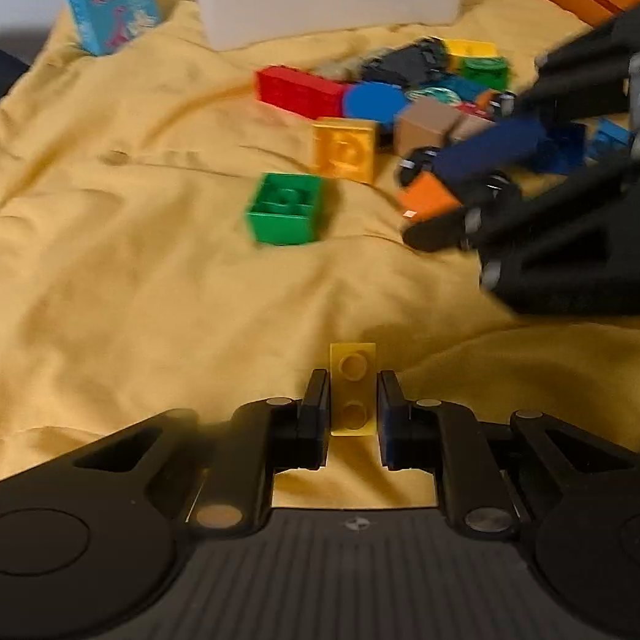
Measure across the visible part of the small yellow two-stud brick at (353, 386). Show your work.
Physical size ≈ 2.9 cm
Edge pixels: (351, 343), (355, 430)
Size in pixels = sqrt((355 - 351)^2 + (430 - 343)^2) = 87 px
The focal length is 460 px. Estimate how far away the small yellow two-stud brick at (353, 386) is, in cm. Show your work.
Distance = focal length * physical size / size in pixels = 460 * 2.9 / 87 = 15.3 cm
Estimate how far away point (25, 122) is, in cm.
31.1
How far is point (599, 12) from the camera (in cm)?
38.4
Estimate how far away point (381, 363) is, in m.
0.183
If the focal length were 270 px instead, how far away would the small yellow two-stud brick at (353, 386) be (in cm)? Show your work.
Distance = focal length * physical size / size in pixels = 270 * 2.9 / 87 = 9.0 cm
